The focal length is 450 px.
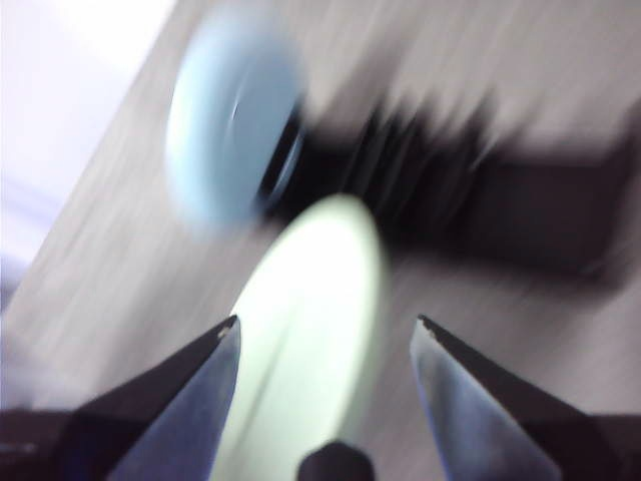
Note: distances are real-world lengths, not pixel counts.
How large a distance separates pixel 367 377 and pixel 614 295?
218mm

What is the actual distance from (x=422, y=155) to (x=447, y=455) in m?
0.344

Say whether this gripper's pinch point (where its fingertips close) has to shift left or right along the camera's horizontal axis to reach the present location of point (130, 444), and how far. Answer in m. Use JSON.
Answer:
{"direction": "left", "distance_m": 0.031}

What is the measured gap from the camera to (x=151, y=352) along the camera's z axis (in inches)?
21.69

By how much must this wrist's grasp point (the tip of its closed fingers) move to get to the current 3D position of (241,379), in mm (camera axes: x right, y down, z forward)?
(-56, 64, 158)

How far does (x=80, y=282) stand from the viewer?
0.691 metres

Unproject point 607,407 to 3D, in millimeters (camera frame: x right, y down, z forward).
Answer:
(189, 114, 307)

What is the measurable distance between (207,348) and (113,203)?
71.5 centimetres

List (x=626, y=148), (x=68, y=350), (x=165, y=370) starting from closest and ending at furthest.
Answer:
(x=165, y=370)
(x=626, y=148)
(x=68, y=350)

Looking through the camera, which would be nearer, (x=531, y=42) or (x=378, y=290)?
(x=378, y=290)

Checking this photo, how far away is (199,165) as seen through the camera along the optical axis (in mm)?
380

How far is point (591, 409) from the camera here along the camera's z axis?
0.311m

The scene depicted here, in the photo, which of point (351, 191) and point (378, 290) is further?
point (351, 191)

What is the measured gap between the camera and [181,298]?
1.850 ft

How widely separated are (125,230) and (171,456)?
66.5cm

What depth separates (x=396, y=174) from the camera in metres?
0.383

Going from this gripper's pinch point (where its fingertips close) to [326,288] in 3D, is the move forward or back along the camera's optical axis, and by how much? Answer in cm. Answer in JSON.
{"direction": "forward", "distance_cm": 14.0}

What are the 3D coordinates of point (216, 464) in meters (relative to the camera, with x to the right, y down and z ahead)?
(-0.066, 0.133, 0.267)

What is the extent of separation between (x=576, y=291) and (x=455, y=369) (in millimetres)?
292

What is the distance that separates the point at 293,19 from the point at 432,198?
438 millimetres

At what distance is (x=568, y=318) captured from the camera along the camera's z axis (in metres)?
0.341

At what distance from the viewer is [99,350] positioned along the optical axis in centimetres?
60.2

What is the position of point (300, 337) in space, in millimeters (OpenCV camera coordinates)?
(-17, 59, 271)

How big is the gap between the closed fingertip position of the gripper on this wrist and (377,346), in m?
0.107

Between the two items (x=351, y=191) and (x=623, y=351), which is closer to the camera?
(x=623, y=351)

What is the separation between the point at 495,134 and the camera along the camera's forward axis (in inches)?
17.30

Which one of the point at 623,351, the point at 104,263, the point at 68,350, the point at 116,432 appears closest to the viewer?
the point at 116,432
